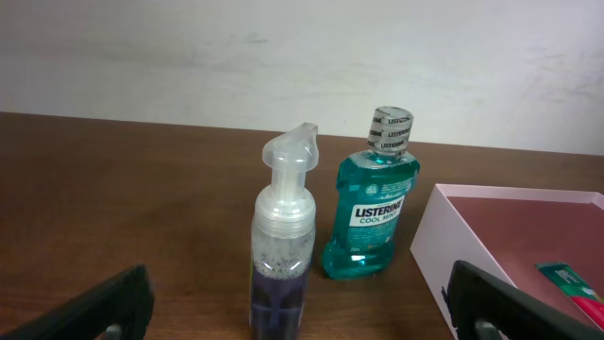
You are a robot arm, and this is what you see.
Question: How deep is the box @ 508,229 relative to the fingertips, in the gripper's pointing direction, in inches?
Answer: Approximately 8.4 in.

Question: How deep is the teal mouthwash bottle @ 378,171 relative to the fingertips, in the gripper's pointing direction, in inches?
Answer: Approximately 5.9 in.

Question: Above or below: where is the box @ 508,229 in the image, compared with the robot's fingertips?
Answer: Above.

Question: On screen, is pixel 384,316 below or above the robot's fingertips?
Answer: Below.

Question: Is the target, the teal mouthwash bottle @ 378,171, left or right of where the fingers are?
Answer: Right.

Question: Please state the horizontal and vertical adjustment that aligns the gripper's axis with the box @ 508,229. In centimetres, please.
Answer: Right 23.5 cm, down 14.2 cm.

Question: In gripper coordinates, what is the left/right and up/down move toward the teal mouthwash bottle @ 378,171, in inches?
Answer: Right 2.4 in, down 1.5 in.

